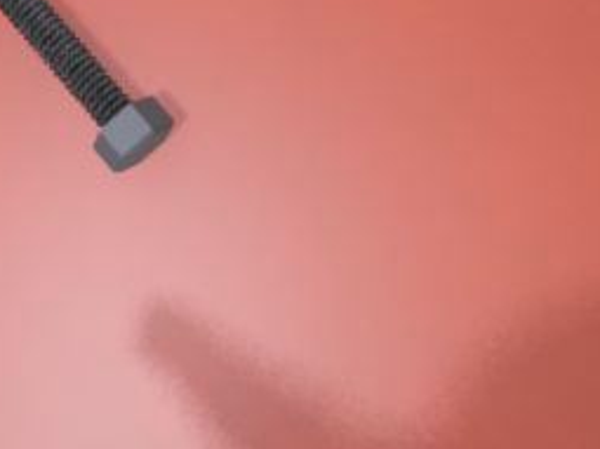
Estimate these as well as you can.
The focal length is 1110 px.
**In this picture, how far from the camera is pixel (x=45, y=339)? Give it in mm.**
252mm

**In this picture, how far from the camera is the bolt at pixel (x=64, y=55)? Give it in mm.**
242mm

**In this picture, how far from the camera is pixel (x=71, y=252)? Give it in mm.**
253mm

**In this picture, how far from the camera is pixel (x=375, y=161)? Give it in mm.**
250mm

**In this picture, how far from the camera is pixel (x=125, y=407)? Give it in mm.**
251mm

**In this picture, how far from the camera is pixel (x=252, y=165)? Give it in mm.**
251mm

